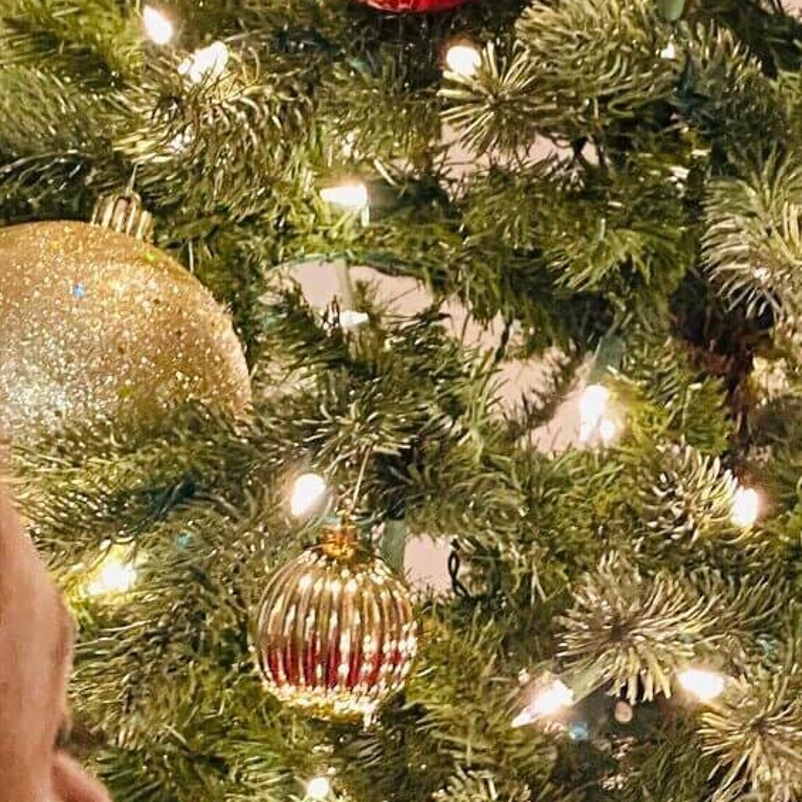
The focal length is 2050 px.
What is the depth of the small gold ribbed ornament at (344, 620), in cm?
77.7
